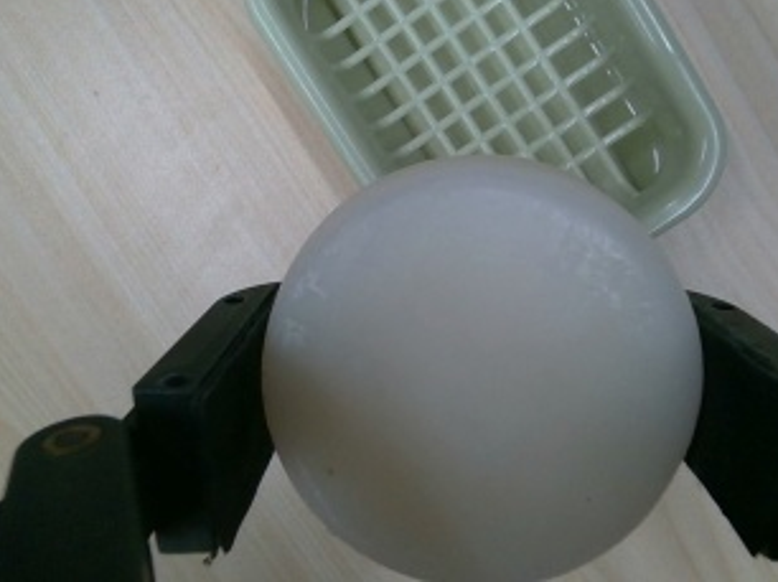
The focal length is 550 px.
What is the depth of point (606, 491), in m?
0.078
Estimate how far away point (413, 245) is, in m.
0.075
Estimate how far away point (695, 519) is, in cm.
18.2
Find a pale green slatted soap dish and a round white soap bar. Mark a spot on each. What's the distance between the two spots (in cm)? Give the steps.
Pale green slatted soap dish: pixel (448, 64), depth: about 15.4 cm
Round white soap bar: pixel (484, 359), depth: about 7.5 cm
Gap across the image: about 7.0 cm
Depth gap = 15.4 - 7.5 = 7.9 cm
Straight-line distance = sqrt(gap across the image^2 + depth gap^2) = sqrt(7.0^2 + 7.9^2) = 10.6 cm
